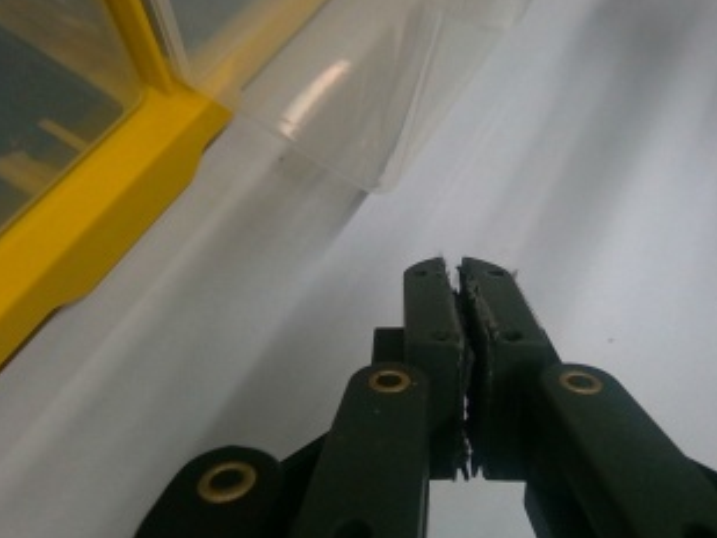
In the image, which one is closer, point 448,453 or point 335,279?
point 448,453

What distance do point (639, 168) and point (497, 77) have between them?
2.65 inches

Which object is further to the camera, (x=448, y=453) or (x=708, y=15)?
(x=708, y=15)

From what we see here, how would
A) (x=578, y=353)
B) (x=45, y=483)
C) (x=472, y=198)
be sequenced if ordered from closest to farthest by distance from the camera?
(x=45, y=483)
(x=578, y=353)
(x=472, y=198)

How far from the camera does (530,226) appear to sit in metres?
0.175

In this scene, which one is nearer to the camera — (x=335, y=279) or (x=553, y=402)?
(x=553, y=402)

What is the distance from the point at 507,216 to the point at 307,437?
100 millimetres

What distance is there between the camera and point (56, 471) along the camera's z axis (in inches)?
5.49

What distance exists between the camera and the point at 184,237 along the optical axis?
0.167 metres

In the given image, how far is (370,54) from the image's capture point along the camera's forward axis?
20.1 centimetres

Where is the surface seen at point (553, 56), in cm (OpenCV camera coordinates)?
(8.4, -9.1, 20.8)

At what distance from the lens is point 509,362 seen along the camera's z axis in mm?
74

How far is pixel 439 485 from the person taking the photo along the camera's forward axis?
14.2 cm

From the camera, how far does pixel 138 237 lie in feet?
0.530

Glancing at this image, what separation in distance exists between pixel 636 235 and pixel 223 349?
0.487ft

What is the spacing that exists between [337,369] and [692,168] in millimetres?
162

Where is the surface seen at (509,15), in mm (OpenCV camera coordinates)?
(67, -112, 216)

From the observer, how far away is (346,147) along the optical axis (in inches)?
7.23

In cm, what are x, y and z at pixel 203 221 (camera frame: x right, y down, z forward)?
(-5.0, -1.5, 16.9)

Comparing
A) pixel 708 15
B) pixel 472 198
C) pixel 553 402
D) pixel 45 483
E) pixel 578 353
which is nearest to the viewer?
pixel 553 402

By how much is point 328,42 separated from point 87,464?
0.537 feet

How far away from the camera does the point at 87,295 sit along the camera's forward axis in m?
0.157

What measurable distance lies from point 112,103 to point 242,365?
8.3 cm
